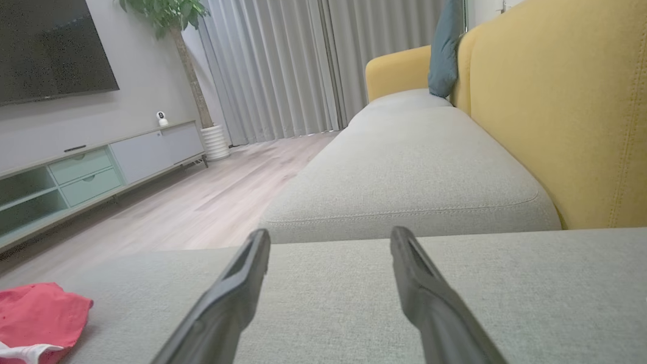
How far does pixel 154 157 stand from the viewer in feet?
8.263

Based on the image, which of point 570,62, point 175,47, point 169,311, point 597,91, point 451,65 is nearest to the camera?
point 169,311

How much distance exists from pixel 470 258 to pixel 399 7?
3.534m

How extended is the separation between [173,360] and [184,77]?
384.5 centimetres

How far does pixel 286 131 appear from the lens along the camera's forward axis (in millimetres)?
3939

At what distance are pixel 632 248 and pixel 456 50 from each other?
5.040ft

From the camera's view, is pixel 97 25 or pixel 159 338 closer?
pixel 159 338

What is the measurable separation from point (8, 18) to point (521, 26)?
9.074 ft

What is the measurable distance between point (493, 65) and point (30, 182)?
93.87 inches

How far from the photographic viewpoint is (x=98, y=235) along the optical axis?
69.97 inches

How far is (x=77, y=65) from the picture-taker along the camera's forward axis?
2256 mm

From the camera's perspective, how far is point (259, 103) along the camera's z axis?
391.8 centimetres

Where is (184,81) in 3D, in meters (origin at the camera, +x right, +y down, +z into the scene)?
(-1.514, -1.092, 3.399)

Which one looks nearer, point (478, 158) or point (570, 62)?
point (570, 62)

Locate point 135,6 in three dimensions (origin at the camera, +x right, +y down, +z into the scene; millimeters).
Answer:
(-1713, -1601, 2864)

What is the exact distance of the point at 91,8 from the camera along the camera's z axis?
249.4 cm

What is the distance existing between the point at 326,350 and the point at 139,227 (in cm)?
192.2

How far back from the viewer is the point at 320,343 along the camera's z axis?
217mm

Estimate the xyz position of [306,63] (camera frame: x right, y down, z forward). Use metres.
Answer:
(-0.197, -1.361, 3.612)

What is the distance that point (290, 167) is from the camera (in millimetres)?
2382

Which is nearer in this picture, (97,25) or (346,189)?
(346,189)

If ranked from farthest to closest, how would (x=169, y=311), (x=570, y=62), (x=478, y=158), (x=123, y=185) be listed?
(x=123, y=185) > (x=478, y=158) > (x=570, y=62) > (x=169, y=311)

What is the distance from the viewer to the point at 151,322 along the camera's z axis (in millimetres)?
288
